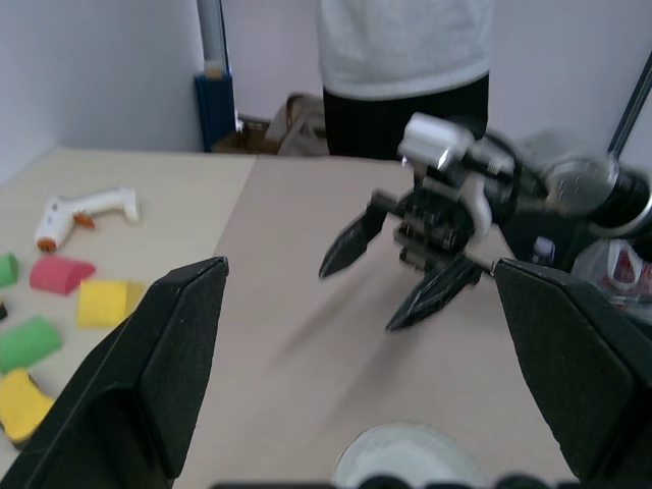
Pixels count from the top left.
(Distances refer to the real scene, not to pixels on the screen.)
The spot at column 445, row 198 lies at a distance from the spot at column 613, row 449 of about 230 millimetres.
The spot at column 587, row 312 has a depth from the camera of 71 millimetres.
Of the spot at column 411, row 410 and the spot at column 613, row 449, the camera is closer to the spot at column 613, row 449.
In this image, the depth of the spot at column 439, row 214 is roughly 276 millimetres.
The z-distance from the camera to the spot at column 445, row 198 is 282 millimetres.
